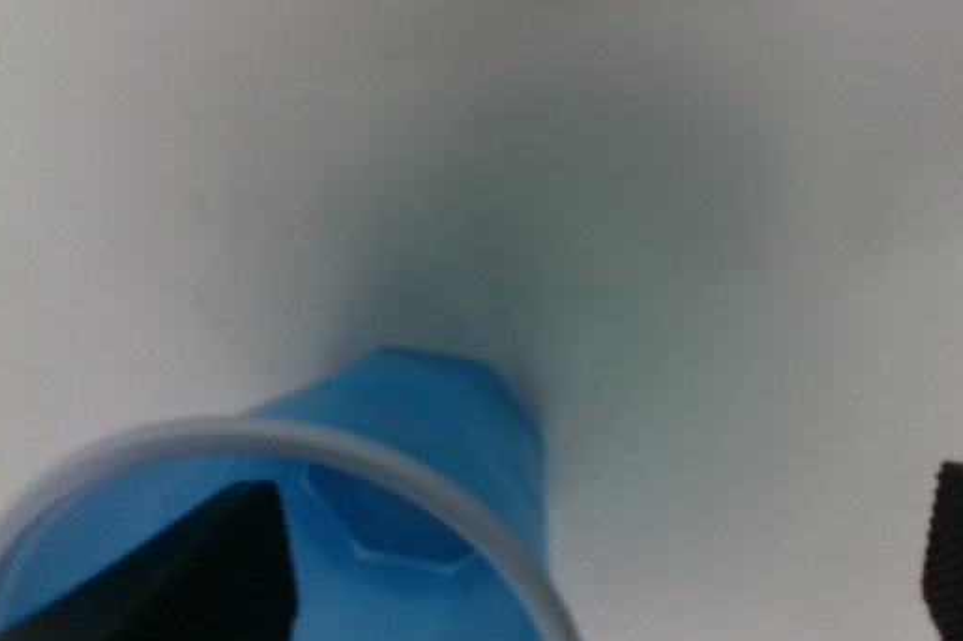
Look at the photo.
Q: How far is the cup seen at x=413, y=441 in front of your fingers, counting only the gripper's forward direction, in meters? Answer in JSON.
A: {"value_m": 0.031}
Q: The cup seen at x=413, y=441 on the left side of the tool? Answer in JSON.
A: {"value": true}
